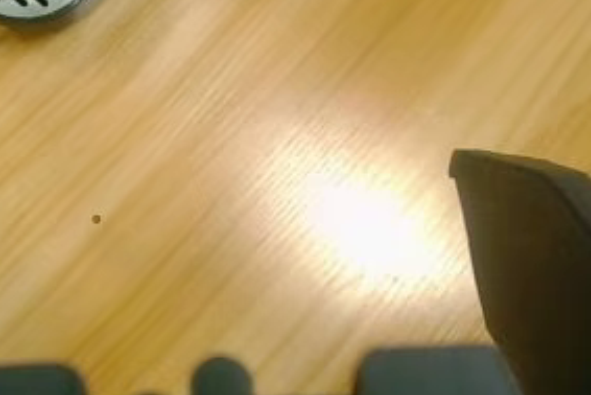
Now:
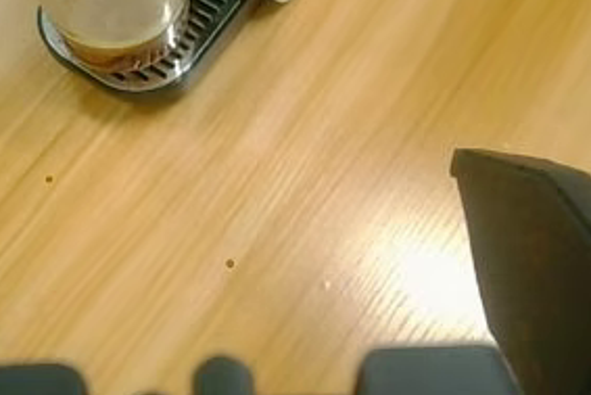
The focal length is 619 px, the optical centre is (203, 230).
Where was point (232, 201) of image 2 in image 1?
[107, 152]
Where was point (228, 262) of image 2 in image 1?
[94, 216]
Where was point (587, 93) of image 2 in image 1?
[478, 89]
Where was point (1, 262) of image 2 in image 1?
out of view
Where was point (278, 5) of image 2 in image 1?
out of view
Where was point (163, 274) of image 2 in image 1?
[24, 222]
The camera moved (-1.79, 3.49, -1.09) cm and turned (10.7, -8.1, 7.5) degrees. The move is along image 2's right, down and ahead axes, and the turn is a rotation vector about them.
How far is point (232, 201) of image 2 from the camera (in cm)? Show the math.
In image 1: (107, 152)
Lens distortion: small
With the camera's turn undone = (107, 152) rotated by (-10.7, 8.1, -7.5) degrees = (194, 275)
Parallax in y = 275 - 201 = 74 px
Pixels from centre = 275 - 230 = 45 px
Depth = (focal length * move down - pixels from centre * move ahead) / parallax = (619 * 3.49 - 45 * (-1.09)) / 74 = (2160.31 - (-49.05)) / 74 = 2209.36 / 74 = 29.9 cm
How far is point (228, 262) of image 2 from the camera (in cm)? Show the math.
In image 1: (94, 216)
Lens distortion: small
With the camera's turn undone = (94, 216) rotated by (-10.7, 8.1, -7.5) degrees = (188, 340)
Parallax in y = 340 - 262 = 78 px
Pixels from centre = 340 - 230 = 110 px
Depth = (focal length * move down - pixels from centre * move ahead) / parallax = (619 * 3.49 - 110 * (-1.09)) / 78 = (2160.31 - (-119.9)) / 78 = 2280.21 / 78 = 29.2 cm
